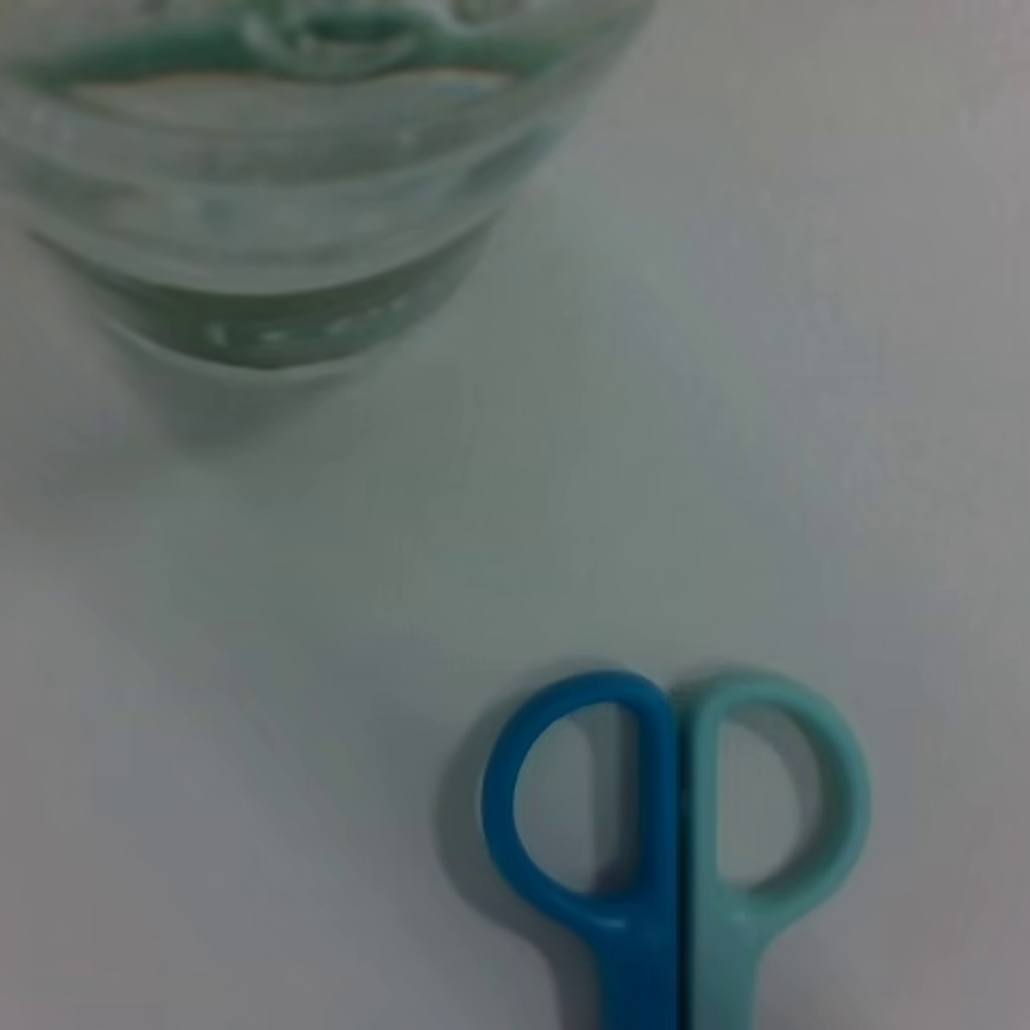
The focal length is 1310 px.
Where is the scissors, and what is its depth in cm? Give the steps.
Pixel: (679, 943)
Opposite edges: (490, 850), (861, 850)
Size in pixels = 861 − 490 = 371 px
Actual size ≈ 5.2 cm
Depth = focal length × actual size / size in pixels = 1310 × 5.2 / 371 = 18.4 cm
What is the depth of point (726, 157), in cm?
18.6
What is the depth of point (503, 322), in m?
0.185
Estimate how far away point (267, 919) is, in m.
0.184
